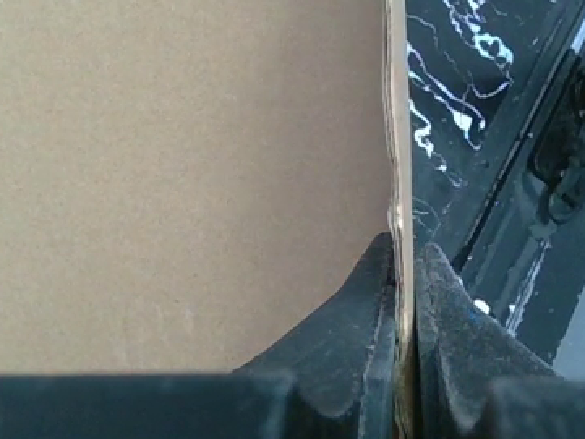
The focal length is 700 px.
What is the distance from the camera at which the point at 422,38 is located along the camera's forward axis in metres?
0.557

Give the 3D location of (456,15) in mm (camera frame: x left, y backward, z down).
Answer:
(-138, -571, -173)

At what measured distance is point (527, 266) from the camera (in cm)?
57.9

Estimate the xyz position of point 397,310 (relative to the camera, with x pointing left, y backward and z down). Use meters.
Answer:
(-0.016, -0.103, 0.013)

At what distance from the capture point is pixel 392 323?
0.329 ft

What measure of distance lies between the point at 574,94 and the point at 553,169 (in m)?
0.075

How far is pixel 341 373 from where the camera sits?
8.0cm

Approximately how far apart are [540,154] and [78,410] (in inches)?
23.66

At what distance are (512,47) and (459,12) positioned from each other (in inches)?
2.43

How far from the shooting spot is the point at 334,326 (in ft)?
0.314

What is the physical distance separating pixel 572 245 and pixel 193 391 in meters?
0.616

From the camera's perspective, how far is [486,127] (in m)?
0.575

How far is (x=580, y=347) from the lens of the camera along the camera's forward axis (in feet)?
1.938

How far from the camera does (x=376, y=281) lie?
0.114m

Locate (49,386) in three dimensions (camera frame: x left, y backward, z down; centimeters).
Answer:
(1.1, -3.6, 0.8)

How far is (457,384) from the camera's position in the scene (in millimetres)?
73
